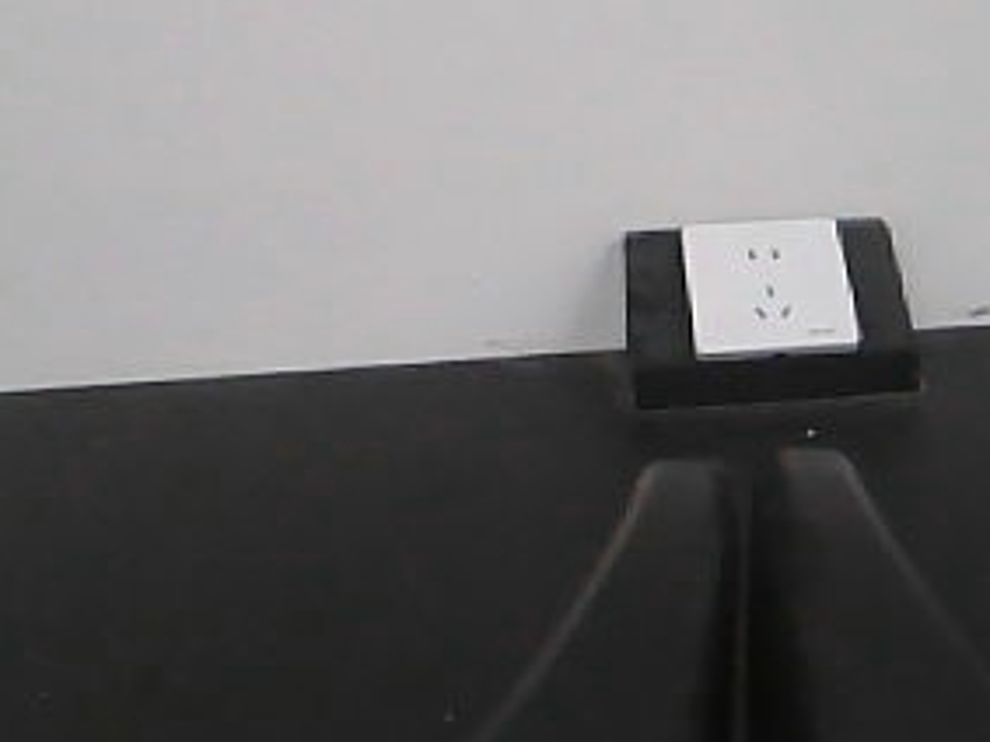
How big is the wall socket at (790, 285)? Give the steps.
Physical size ≈ 8.9 cm
Edges: (685, 293), (849, 282)
Apparent size = √((849 − 685)² + (293 − 282)²) = 164 px
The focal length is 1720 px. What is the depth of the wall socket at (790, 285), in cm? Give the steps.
Distance from the camera = focal length × physical size / apparent size = 1720 × 8.9 / 164 = 93.3 cm
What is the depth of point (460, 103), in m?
0.926
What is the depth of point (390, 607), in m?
0.688
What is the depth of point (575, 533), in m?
0.750
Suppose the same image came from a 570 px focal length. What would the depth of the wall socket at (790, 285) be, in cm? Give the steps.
Distance from the camera = focal length × physical size / apparent size = 570 × 8.9 / 164 = 30.9 cm
